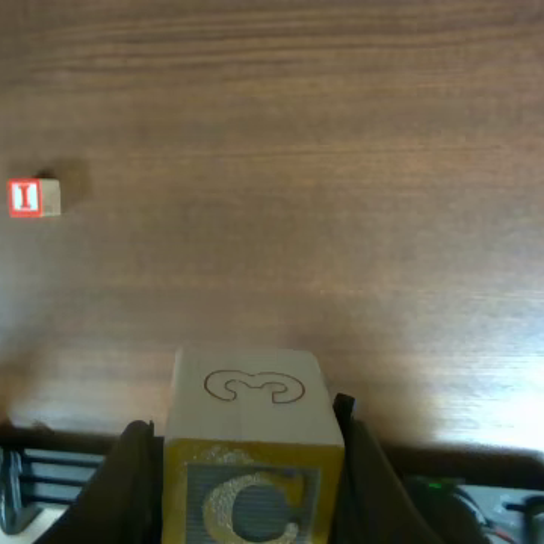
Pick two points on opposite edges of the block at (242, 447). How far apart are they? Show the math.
Actual span ~ 2.8 cm
Opposite edges: (165, 446), (343, 449)
Span in the image = sqrt((343 - 165)**2 + (449 - 446)**2) = 178 px
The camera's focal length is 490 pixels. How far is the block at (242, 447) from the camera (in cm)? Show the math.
Depth = focal length * actual span / span in the image = 490 * 2.8 / 178 = 7.7 cm
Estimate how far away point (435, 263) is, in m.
0.367
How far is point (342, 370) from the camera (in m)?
0.394
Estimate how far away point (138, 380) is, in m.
0.434
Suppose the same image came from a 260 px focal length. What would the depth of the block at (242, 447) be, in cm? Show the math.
Depth = focal length * actual span / span in the image = 260 * 2.8 / 178 = 4.1 cm
